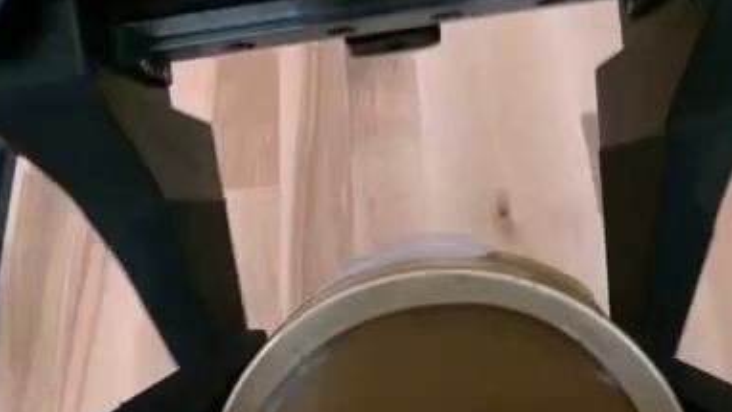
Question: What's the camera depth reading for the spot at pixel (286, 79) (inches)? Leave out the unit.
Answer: 16.1

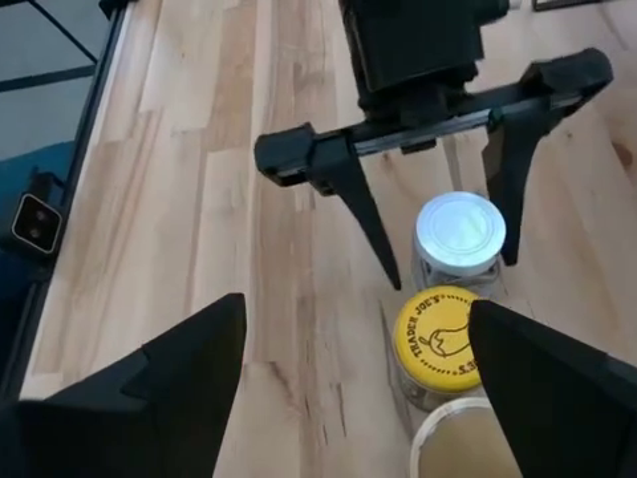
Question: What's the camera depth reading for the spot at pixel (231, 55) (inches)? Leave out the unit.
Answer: 19.3

